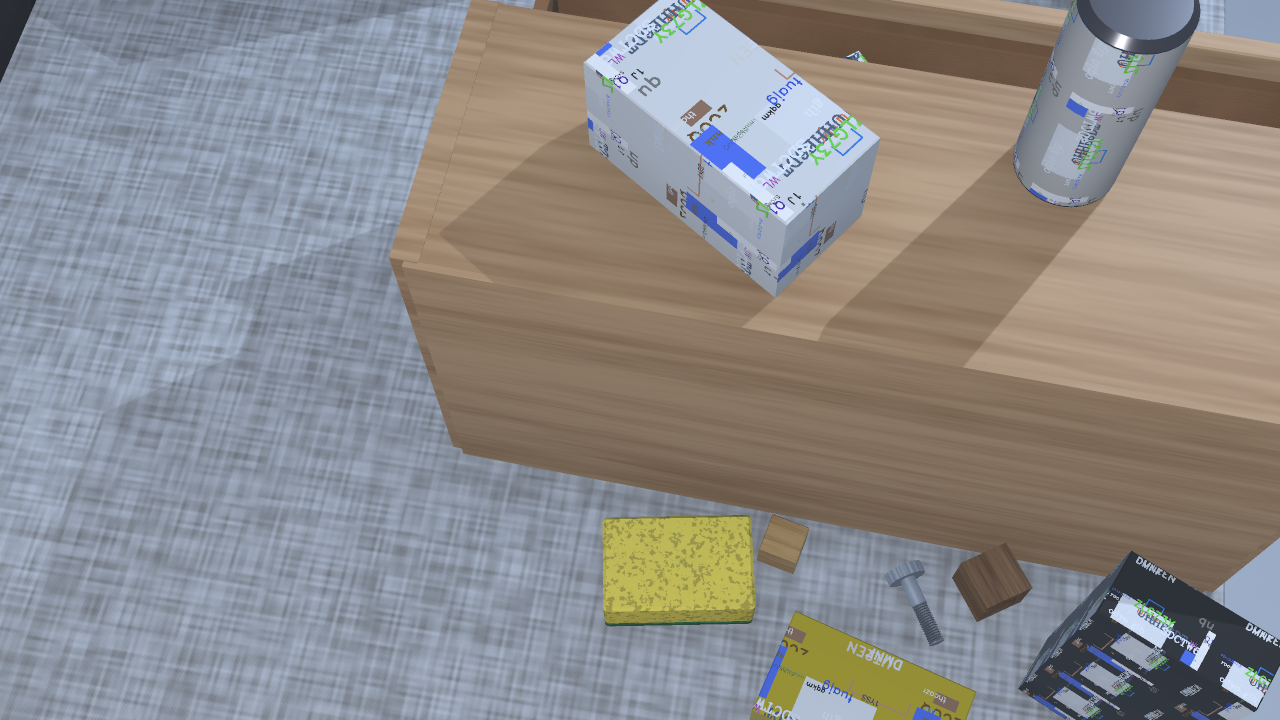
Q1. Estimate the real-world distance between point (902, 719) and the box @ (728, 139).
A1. 36.3 cm

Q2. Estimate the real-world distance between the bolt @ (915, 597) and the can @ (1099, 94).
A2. 36.4 cm

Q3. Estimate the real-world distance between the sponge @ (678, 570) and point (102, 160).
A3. 52.7 cm

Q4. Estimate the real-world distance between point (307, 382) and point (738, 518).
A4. 30.9 cm

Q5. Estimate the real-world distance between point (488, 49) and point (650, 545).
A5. 31.4 cm

